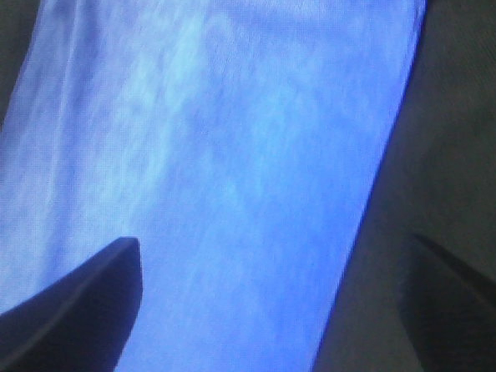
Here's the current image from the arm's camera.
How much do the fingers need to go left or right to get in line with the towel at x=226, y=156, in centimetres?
left: 2.6

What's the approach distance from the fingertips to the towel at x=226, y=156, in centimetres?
17.9

